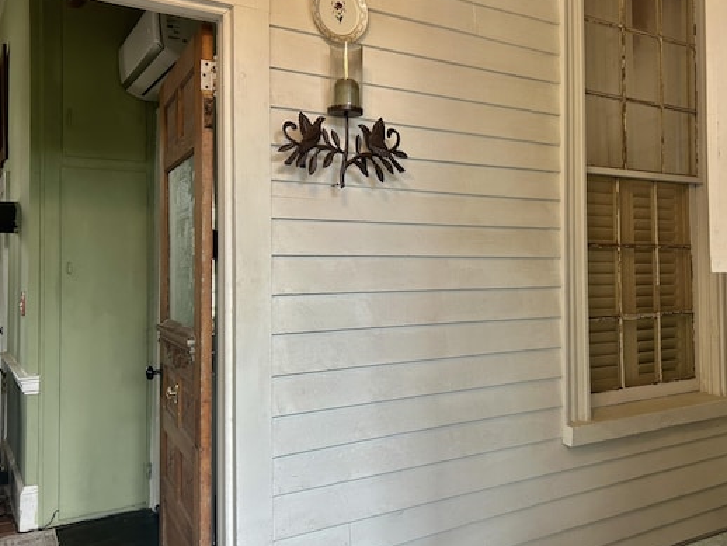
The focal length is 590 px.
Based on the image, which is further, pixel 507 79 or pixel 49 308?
pixel 49 308

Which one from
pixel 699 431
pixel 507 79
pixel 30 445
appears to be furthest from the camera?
pixel 30 445

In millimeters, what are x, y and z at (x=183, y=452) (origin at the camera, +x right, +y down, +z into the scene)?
(-638, 637, 2140)

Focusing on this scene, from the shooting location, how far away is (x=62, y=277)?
11.2 feet

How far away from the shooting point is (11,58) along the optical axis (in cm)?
403

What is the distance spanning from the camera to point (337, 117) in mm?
1819

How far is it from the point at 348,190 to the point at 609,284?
1.36 meters

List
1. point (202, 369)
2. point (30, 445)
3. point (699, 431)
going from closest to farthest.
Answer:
1. point (202, 369)
2. point (699, 431)
3. point (30, 445)

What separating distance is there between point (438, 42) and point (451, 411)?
1289mm

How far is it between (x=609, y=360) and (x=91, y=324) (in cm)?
283

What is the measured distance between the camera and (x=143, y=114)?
363cm

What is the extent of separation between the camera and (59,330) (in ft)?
11.2

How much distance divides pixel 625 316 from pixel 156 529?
8.91ft

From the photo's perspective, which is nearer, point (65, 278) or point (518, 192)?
point (518, 192)

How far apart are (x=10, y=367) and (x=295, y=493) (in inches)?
119

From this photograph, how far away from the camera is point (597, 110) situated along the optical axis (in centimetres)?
252

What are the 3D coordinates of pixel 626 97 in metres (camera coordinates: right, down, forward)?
(1.20, -0.80, 2.60)

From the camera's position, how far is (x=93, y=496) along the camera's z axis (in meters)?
3.51

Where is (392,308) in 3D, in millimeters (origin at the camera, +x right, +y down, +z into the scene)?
(96, 115, 1941)

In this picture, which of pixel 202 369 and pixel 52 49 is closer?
pixel 202 369

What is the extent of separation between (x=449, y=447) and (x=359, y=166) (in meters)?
1.01

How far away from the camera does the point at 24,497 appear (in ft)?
11.0

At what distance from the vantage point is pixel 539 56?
7.41 ft
